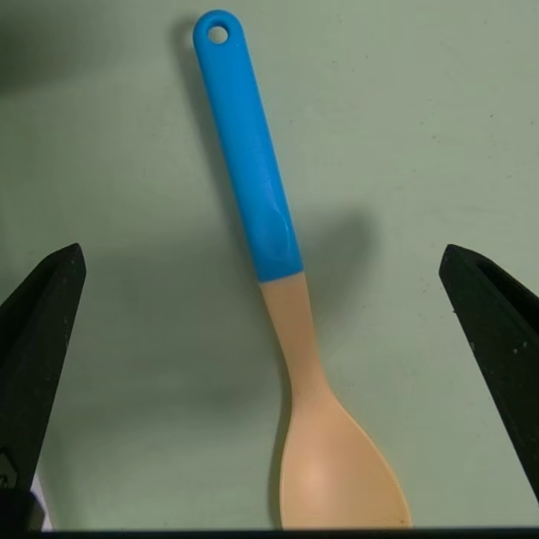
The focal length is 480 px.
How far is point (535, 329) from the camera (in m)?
0.090
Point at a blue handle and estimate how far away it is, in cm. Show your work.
Location: (229, 83)
Endpoints: (222, 150), (269, 138)
Apparent span = √((269 - 222)² + (150 - 138)²) = 49 px
True span ≈ 1.4 cm
Distance = focal length × true span / apparent span = 480 × 1.4 / 49 = 13.7 cm
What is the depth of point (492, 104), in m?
0.153
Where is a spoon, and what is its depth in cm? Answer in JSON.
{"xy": [342, 492], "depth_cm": 16.0}
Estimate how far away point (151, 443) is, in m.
0.164
